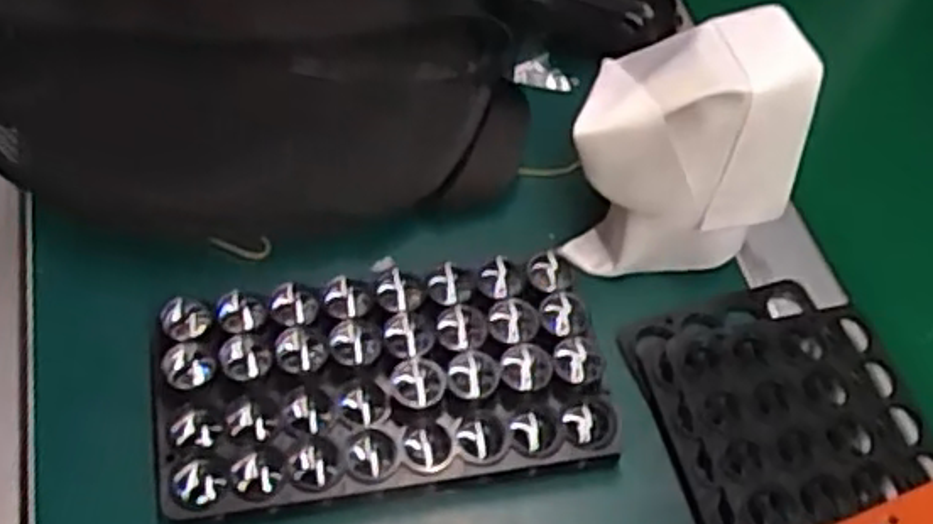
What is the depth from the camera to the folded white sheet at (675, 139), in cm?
44.4
